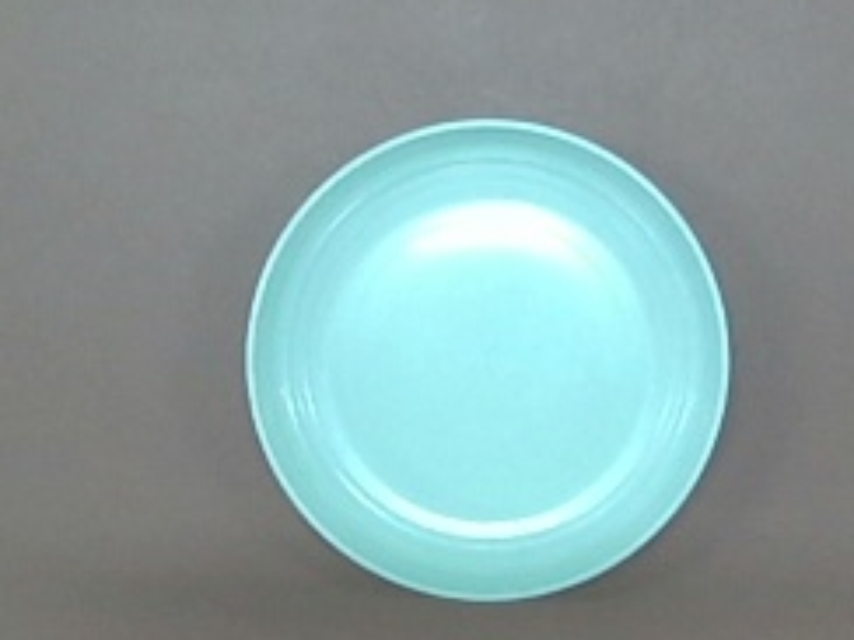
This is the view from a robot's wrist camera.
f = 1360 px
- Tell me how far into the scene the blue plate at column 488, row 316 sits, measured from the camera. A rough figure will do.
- ~57 cm.
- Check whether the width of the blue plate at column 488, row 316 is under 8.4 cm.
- No.
